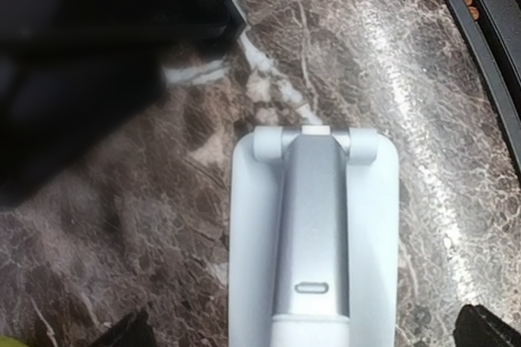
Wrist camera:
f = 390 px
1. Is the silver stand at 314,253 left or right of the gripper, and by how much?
0.2 cm right
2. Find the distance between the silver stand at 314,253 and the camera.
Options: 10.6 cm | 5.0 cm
10.6 cm
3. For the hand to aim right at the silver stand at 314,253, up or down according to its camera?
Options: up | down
up
